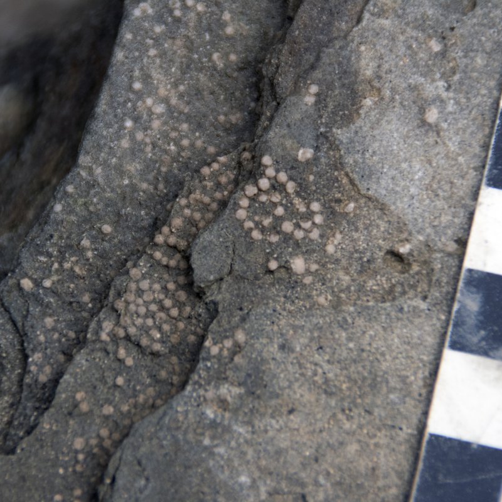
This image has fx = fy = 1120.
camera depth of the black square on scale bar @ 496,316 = 12.6 centimeters
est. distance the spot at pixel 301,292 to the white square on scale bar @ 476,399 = 2.3 centimeters
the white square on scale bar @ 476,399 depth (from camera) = 12.5 centimeters
